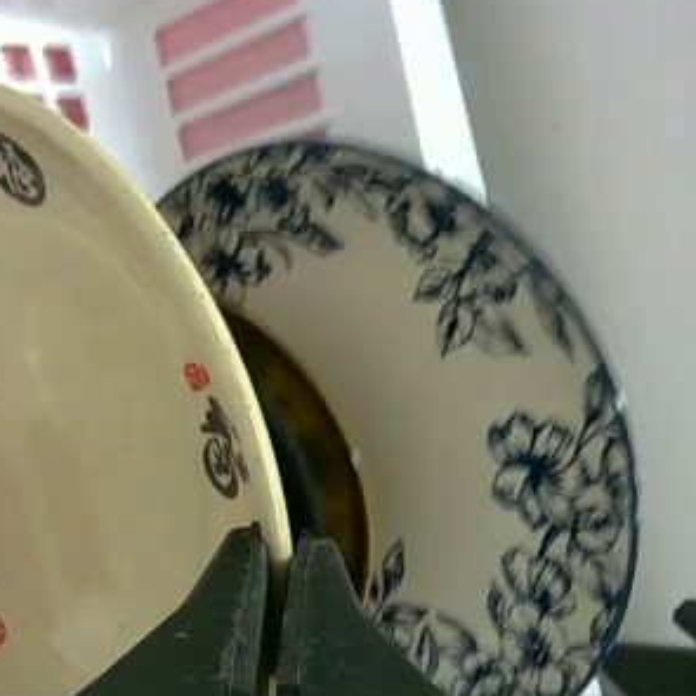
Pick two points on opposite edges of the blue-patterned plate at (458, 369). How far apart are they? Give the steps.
Actual size ≈ 18.3 cm
Opposite edges: (307, 143), (588, 678)
Apparent size = √((588 − 307)² + (678 − 143)²) = 604 px
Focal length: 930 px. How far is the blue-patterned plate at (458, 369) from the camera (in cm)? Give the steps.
Distance = focal length × actual size ÷ apparent size = 930 × 18.3 ÷ 604 = 28.2 cm
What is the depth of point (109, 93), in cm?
39.0
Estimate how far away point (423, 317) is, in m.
0.292
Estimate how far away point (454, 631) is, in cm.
31.9
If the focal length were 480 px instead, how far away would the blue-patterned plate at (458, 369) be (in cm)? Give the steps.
Distance = focal length × actual size ÷ apparent size = 480 × 18.3 ÷ 604 = 14.5 cm
